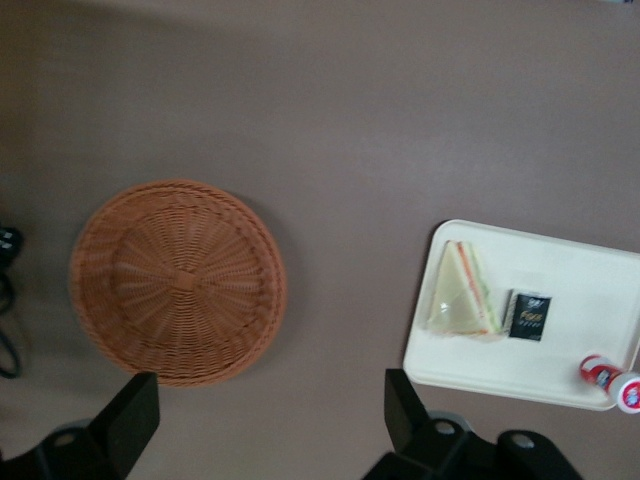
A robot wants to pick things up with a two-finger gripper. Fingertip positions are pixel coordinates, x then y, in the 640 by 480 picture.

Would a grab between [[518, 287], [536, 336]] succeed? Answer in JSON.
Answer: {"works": true}

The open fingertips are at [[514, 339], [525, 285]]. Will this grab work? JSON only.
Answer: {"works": true}

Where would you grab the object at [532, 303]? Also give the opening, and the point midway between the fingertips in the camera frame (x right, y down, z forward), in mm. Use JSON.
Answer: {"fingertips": [[496, 312], [549, 317]], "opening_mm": 88, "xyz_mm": [315, 110, 608]}

